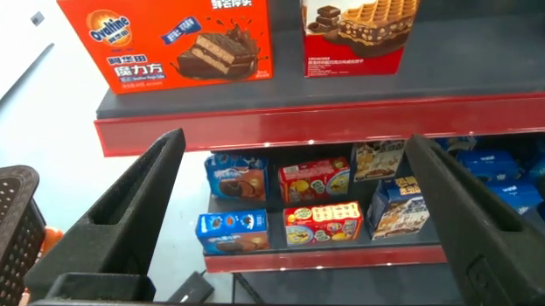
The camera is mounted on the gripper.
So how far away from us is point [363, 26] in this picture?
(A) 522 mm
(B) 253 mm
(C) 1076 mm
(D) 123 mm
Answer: B
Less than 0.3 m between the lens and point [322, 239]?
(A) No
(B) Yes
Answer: A
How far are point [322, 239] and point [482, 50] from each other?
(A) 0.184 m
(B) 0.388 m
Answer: B
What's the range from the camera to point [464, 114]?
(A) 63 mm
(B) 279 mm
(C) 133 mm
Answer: B
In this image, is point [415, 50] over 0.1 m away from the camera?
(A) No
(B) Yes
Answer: B
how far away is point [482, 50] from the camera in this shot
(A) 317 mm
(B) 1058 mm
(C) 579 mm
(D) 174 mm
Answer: A
